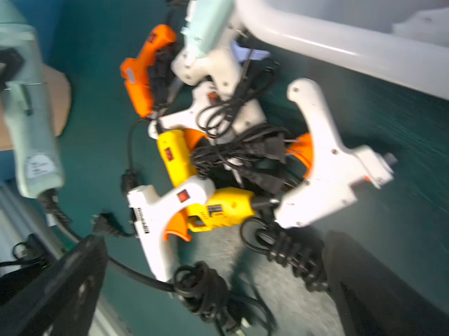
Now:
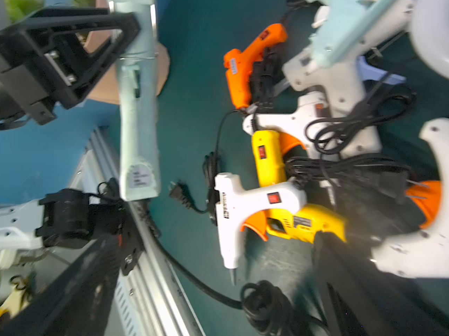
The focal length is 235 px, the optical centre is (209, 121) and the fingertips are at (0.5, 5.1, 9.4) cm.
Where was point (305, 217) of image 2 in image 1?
[215, 204]
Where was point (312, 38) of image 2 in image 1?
[184, 32]
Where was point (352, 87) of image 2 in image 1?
[231, 70]
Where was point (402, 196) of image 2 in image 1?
[283, 155]
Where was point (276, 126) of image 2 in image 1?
[179, 124]
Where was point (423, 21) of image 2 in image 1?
out of view
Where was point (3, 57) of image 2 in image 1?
out of view
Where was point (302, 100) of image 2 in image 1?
[195, 92]
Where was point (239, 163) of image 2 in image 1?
[155, 172]
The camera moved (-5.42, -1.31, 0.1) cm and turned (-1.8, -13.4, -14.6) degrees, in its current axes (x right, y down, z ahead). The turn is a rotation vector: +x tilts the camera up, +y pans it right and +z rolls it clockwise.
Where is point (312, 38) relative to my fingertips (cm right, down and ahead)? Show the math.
In image 1: (184, 32)
Lens distortion: small
Corrected for the turn = (184, 32) rotated by (1.8, 13.4, 14.6) degrees = (264, 26)
Parallax in x = 264 - 312 = -48 px
Pixels from centre = 264 - 209 = 55 px
Depth = (focal length * move right - pixels from centre * move ahead) / parallax = (235 * (-5.42) - 55 * 0.1) / (-48) = (-1273.7 - 5.5) / (-48) = -1279.2 / (-48) = 26.7 cm
Right of the camera ~ 11.7 cm
Down from the camera ~ -8.7 cm
From the fingertips = (right, down, depth) - fingertips = (11.7, -8.7, 26.7) - (0.5, 5.1, 9.4) = (11.2, -13.8, 17.3) cm
Between the fingers? no
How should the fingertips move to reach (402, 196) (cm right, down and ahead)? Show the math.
In image 1: (283, 155)
Lens distortion: small
Corrected for the turn = (283, 155) rotated by (1.8, 13.4, 14.6) degrees = (336, 177)
Parallax in x = 336 - 402 = -66 px
Pixels from centre = 336 - 209 = 127 px
Depth = (focal length * move right - pixels from centre * move ahead) / parallax = (235 * (-5.42) - 127 * 0.1) / (-66) = (-1273.7 - 12.7) / (-66) = -1286.4 / (-66) = 19.5 cm
Right of the camera ~ 16.1 cm
Down from the camera ~ 5.8 cm
From the fingertips = (right, down, depth) - fingertips = (16.1, 5.8, 19.5) - (0.5, 5.1, 9.4) = (15.6, 0.7, 10.1) cm
Between the fingers? no
